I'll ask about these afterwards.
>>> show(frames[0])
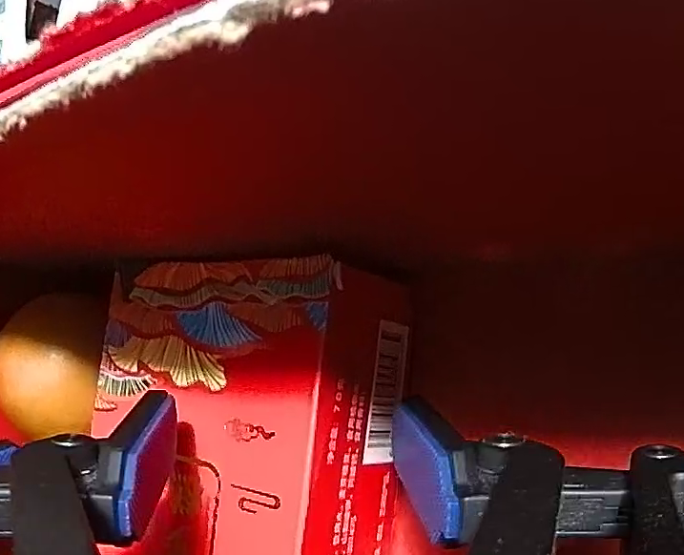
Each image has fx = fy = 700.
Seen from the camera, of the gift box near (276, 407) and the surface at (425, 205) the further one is the gift box near (276, 407).
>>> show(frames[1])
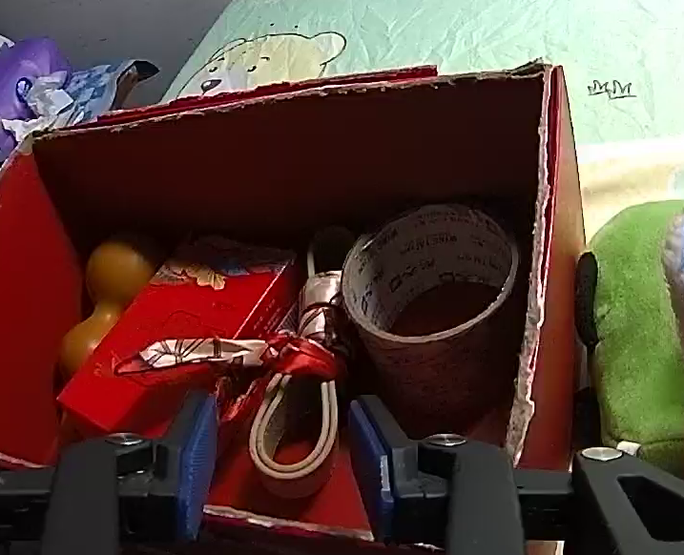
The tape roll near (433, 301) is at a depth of 37 centimeters.
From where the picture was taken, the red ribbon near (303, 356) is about 32 centimeters away.
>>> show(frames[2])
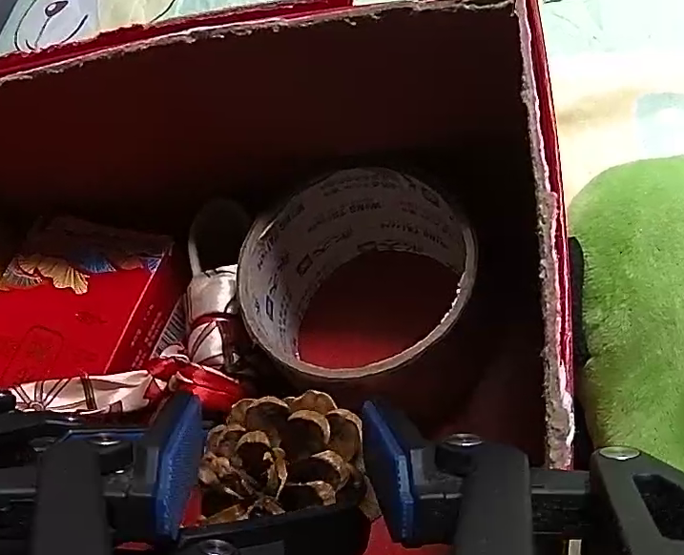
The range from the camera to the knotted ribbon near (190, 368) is 24 centimeters.
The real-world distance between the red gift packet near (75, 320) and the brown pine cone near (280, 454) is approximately 14 centimeters.
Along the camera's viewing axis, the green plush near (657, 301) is 19 centimeters out.
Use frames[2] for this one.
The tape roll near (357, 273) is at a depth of 30 centimeters.
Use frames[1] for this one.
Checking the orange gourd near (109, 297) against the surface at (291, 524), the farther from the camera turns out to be the orange gourd near (109, 297).
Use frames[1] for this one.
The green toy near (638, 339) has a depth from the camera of 26 centimeters.
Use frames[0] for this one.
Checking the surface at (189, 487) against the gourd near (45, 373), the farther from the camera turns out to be the gourd near (45, 373).
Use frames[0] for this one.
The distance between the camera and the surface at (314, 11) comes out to 6 centimeters.
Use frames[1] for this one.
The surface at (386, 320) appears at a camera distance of 37 centimeters.
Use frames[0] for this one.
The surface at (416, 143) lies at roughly 10 centimeters from the camera.
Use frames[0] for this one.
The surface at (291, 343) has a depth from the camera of 16 centimeters.
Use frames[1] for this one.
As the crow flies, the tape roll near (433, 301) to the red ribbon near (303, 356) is 9 centimeters.
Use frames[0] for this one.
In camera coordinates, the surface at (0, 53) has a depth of 43 centimeters.
